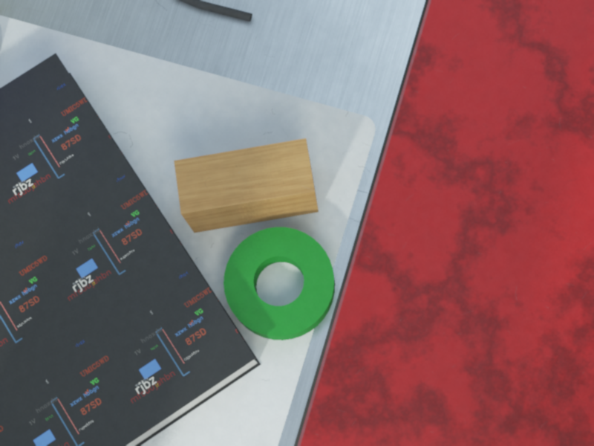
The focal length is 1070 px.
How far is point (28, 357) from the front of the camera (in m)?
0.658

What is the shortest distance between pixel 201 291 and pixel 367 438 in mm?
736

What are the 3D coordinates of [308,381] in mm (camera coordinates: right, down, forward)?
(7, 101, 679)

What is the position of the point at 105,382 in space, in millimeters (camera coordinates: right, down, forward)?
(-117, 97, 651)

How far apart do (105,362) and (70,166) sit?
12.8 centimetres

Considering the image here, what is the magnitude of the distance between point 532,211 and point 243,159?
813 mm

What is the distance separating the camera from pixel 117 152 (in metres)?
0.685

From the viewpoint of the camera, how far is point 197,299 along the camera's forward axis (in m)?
0.659

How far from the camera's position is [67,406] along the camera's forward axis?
2.129 feet

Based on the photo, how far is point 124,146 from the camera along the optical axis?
28.49 inches

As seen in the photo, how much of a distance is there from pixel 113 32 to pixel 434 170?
74.7cm

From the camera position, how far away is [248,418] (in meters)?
0.675

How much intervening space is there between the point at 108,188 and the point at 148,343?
0.340 ft

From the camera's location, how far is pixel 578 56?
4.742 feet

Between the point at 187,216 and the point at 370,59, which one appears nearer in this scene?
the point at 187,216

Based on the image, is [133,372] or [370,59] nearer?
[133,372]

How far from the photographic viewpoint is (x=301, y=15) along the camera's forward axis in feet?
2.424

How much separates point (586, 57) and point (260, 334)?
0.925 meters

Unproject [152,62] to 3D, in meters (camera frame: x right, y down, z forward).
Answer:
(-0.100, -0.111, 0.737)

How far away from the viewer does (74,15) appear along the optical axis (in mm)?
750
